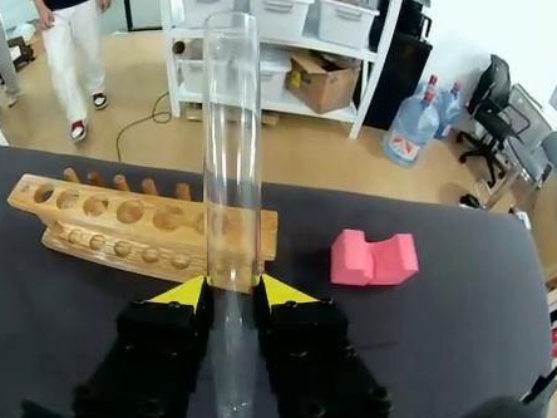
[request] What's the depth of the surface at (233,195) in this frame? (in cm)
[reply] I'd say 10.1 cm.
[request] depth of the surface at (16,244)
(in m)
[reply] About 0.196 m from the camera.
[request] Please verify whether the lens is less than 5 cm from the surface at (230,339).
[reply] Nope
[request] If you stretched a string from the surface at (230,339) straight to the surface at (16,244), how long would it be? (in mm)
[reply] Estimated: 301 mm.
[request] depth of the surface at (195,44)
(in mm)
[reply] About 1264 mm from the camera.
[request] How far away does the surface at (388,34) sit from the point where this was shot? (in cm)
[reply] The camera is 104.5 cm from the surface at (388,34).
